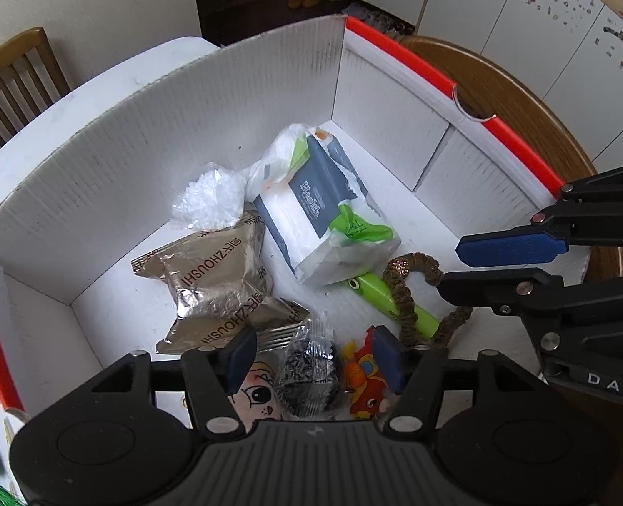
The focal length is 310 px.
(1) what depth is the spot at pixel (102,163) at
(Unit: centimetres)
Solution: It's 14.0cm away.
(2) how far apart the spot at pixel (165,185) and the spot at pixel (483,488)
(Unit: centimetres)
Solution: It's about 22.0cm.
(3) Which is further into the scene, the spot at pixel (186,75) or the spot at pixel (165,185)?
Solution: the spot at pixel (165,185)
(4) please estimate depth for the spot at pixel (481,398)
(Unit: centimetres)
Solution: Roughly 6.5cm.
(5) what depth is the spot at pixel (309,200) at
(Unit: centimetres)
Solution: Somewhere near 19.0cm.
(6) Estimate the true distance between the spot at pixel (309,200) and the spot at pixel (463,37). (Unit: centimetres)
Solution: 174.9cm or so.
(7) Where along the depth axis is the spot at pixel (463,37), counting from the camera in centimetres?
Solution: 123.5cm, roughly.
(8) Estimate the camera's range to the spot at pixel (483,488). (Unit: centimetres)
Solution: I'd estimate 3.6cm.
